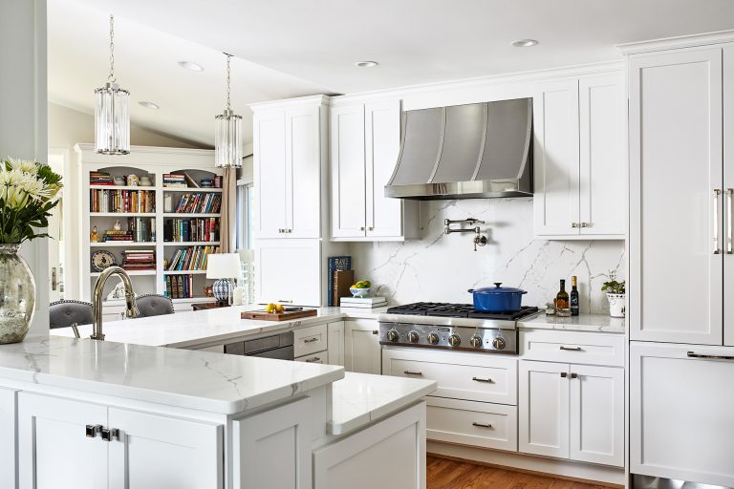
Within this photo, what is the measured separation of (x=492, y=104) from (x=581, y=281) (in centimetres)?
131

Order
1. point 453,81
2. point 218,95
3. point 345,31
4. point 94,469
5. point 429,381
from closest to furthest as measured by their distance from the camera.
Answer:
point 94,469 < point 429,381 < point 345,31 < point 453,81 < point 218,95

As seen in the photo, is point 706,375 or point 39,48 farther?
point 706,375

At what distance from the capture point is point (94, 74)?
20.8ft

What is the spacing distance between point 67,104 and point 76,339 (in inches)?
251

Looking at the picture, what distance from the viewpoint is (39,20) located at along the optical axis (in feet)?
7.61

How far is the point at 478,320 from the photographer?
405cm

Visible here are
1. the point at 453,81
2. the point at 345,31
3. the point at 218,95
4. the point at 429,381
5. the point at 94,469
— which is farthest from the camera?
the point at 218,95

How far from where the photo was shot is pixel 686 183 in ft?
11.6

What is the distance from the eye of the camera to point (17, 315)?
2021 mm

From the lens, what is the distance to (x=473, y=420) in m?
4.14

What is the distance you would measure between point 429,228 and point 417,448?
2937 millimetres

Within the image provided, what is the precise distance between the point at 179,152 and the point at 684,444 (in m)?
6.27

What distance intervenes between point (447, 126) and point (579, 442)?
2.16 m

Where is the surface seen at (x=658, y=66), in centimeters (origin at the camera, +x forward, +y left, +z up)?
(357, -157, 96)

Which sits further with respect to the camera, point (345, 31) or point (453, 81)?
point (453, 81)

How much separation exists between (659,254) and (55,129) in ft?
22.2

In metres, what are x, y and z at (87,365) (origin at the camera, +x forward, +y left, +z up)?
(1.73, 0.73, -0.32)

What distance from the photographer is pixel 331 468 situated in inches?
66.1

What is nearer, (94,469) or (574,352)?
(94,469)

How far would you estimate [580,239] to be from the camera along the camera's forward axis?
4.11m

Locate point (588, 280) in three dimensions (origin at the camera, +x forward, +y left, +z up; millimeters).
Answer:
(4375, -1464, -237)

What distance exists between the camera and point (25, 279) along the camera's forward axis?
2.02m
